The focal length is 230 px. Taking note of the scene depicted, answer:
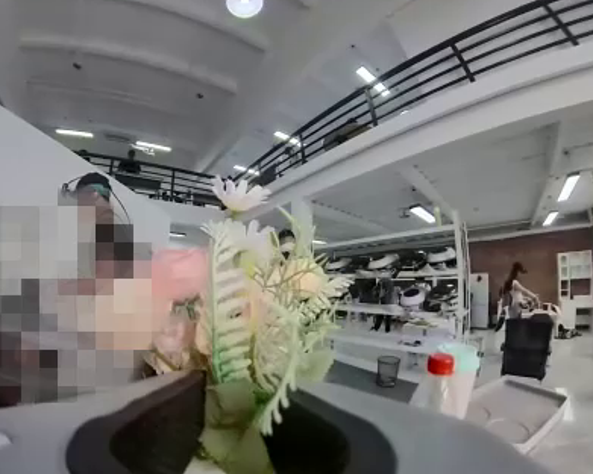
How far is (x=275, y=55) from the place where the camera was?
469.0 cm

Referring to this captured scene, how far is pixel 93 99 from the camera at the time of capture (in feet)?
14.380

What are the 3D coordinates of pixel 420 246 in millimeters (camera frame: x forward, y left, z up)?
(2773, -1508, -87)

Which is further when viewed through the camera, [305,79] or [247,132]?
[247,132]

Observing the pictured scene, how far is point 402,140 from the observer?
2584mm

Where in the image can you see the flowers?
(238,447)

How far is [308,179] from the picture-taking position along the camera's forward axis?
3604mm

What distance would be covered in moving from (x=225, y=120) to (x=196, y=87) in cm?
129.6

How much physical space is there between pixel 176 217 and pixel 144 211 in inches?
61.06

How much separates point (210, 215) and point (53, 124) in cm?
642.9

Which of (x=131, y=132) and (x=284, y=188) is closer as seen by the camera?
(x=284, y=188)

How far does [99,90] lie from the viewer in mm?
4226

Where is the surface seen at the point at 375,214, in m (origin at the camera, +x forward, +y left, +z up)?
(4.928, -1.649, 0.480)

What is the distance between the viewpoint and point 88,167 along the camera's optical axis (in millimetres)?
2339

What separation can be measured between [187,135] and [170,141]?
714 millimetres

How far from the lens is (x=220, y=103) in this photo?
19.952 feet

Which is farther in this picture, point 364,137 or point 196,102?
point 196,102

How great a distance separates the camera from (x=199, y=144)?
755.9 centimetres
